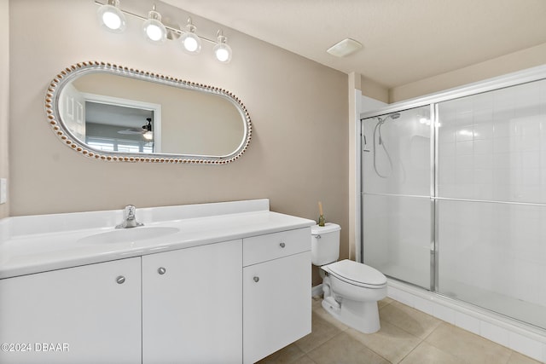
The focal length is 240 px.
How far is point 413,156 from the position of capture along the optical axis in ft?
7.74

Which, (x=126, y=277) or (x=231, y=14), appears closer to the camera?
(x=126, y=277)

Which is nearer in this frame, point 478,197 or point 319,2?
point 319,2

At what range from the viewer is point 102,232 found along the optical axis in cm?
119

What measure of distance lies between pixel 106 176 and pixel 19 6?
0.86 m

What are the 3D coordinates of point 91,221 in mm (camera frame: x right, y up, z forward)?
(-943, -204, 1232)

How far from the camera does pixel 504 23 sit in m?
1.67

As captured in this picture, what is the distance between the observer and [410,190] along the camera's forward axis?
2.36 metres

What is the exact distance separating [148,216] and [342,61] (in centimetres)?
209

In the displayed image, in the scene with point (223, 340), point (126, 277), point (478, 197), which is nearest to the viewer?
point (126, 277)

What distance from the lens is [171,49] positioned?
4.87ft

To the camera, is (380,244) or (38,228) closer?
(38,228)

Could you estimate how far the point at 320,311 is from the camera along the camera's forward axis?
2000 millimetres

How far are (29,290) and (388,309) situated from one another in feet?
7.62

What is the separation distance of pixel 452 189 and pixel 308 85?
1.60 m

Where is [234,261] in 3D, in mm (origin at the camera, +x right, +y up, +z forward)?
(-187, -382, 1141)

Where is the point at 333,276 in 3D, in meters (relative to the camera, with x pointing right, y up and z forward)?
(0.47, -0.74, 1.85)

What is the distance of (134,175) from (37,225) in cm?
47

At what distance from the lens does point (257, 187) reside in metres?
1.83

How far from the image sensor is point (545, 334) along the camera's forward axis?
1.50 m

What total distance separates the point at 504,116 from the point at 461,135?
32 centimetres

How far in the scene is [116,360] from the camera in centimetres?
88

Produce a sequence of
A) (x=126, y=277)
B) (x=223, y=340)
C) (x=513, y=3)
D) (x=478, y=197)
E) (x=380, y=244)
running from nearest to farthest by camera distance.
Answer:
(x=126, y=277) < (x=223, y=340) < (x=513, y=3) < (x=478, y=197) < (x=380, y=244)
